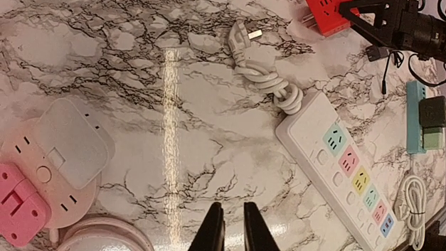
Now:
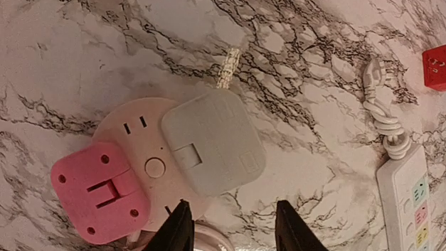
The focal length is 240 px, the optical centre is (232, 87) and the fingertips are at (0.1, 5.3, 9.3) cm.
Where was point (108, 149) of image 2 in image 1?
[5, 168]
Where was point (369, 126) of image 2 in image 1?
[251, 89]
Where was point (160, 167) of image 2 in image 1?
[47, 173]
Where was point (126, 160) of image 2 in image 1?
[21, 173]
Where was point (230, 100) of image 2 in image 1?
[66, 105]
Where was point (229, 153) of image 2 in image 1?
[78, 147]
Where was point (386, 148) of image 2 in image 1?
[278, 105]
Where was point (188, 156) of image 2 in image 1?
[56, 158]
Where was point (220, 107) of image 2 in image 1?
[61, 112]
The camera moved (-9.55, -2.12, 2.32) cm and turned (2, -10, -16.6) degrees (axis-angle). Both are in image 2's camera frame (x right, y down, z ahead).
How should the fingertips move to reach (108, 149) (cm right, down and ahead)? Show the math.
Same point in image 1: (5, 168)
Lens distortion: too large to triangulate
Depth by eye ≈ 13.7 cm
Right of the camera ≈ -7.9 cm
Down from the camera ≈ 4.0 cm
Offset = (right, down, depth) - fingertips = (-7.9, 4.0, 13.7) - (0.1, 5.3, 9.3) = (-8.0, -1.3, 4.4) cm
Would the fingertips close on that exact spot? no
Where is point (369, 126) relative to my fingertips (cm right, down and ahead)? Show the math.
Same point in image 1: (251, 89)
Lens distortion: too large to triangulate
Depth by eye ≈ 25.1 cm
Right of the camera ≈ 16.3 cm
Down from the camera ≈ 4.7 cm
Offset = (right, down, depth) - fingertips = (16.3, 4.7, 25.1) - (0.1, 5.3, 9.3) = (16.2, -0.6, 15.8) cm
Would the fingertips close on that exact spot? no
